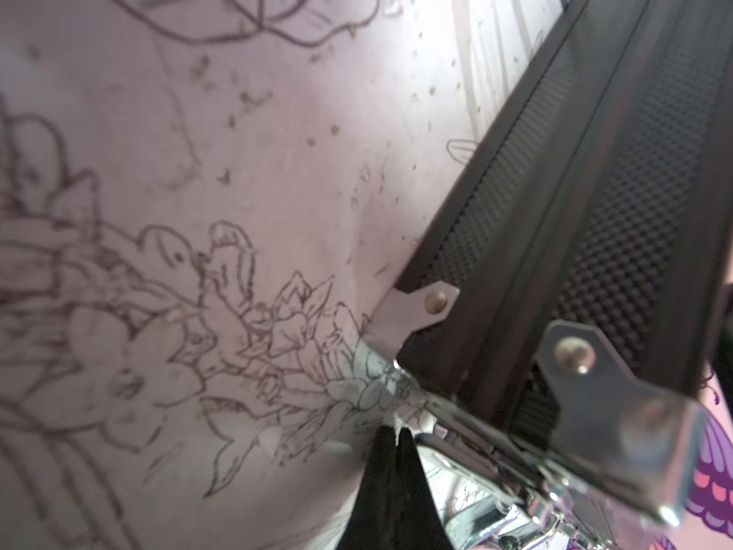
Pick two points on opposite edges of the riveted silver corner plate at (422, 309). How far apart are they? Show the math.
True size ≈ 2.5 cm
Opposite edges: (367, 344), (445, 281)
Size in the image = √((445 - 367)² + (344 - 281)²) = 100 px
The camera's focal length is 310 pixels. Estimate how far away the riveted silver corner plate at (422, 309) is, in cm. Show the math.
Distance = focal length · true size / size in the image = 310 · 2.5 / 100 = 7.8 cm
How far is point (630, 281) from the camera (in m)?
0.061
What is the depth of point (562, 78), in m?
0.098
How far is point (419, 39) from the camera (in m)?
0.076
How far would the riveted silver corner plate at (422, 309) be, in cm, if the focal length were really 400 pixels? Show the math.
Distance = focal length · true size / size in the image = 400 · 2.5 / 100 = 10.0 cm
